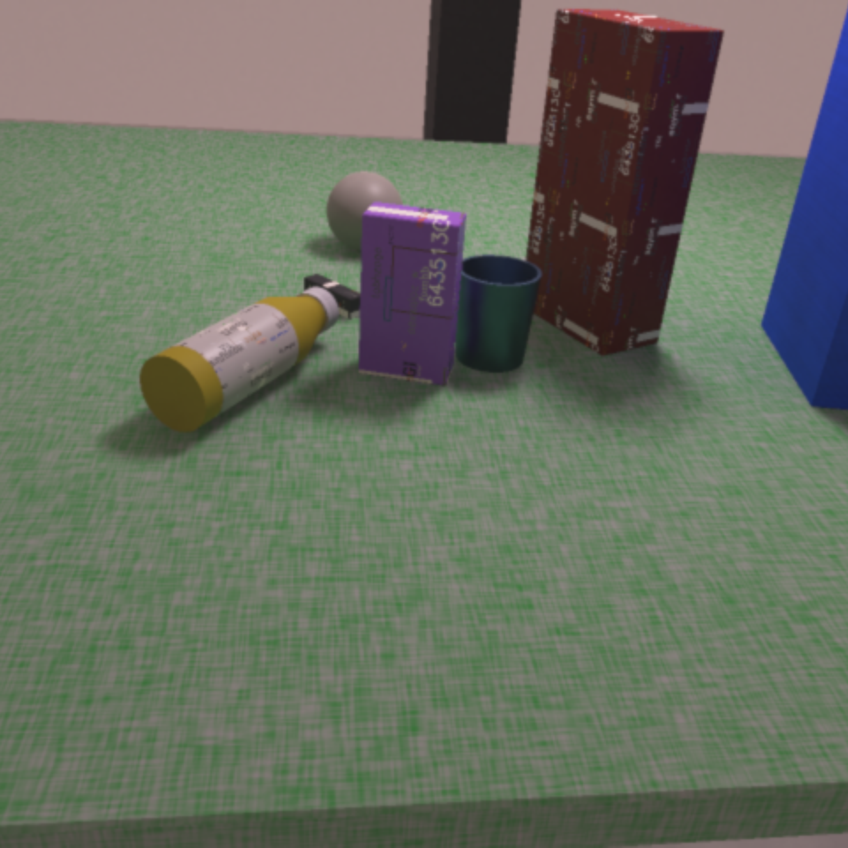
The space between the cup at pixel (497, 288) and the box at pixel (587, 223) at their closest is 4.7 cm.
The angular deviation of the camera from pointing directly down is 60 degrees.
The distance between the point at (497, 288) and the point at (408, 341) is 6.5 cm.
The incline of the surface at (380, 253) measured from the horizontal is 90 degrees.
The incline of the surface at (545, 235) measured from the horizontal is 90 degrees.
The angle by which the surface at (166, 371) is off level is 90 degrees.
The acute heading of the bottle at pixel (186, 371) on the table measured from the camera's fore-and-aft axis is 25 degrees.
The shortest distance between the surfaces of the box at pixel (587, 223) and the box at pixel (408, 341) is 10.7 cm.
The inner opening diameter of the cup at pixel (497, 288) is 5.1 cm.
